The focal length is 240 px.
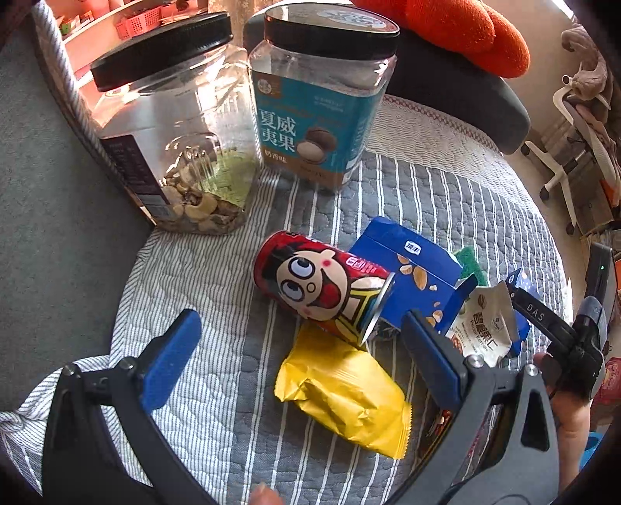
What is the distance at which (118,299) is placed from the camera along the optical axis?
0.503 feet

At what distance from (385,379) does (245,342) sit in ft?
0.359

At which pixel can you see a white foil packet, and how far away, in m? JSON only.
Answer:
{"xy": [485, 330], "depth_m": 0.150}

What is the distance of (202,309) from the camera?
17.6 centimetres

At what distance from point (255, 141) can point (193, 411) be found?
0.850ft

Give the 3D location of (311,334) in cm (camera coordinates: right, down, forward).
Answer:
(0.8, 6.2, 15.6)

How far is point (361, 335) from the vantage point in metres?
0.125

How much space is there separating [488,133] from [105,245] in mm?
564

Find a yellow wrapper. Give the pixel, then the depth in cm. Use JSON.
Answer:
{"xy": [342, 400], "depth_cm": 12.5}

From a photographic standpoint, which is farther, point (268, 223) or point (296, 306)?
point (268, 223)

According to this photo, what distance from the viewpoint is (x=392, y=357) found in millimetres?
174

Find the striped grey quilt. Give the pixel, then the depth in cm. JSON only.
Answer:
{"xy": [217, 280], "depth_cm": 18.6}

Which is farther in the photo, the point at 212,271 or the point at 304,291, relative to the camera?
the point at 212,271

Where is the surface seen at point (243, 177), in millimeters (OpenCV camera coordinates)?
(-50, -59, 201)

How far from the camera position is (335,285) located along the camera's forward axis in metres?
0.130

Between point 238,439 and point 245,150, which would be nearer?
point 238,439

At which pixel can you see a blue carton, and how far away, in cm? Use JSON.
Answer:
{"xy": [411, 268], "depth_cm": 16.7}

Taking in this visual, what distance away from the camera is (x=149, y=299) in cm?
17.2

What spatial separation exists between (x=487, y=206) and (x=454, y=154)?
0.284 feet

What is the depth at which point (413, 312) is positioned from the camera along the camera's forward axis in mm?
99

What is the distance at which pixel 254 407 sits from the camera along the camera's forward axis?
0.151 metres

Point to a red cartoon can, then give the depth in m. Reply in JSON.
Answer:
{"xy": [322, 288], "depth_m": 0.132}
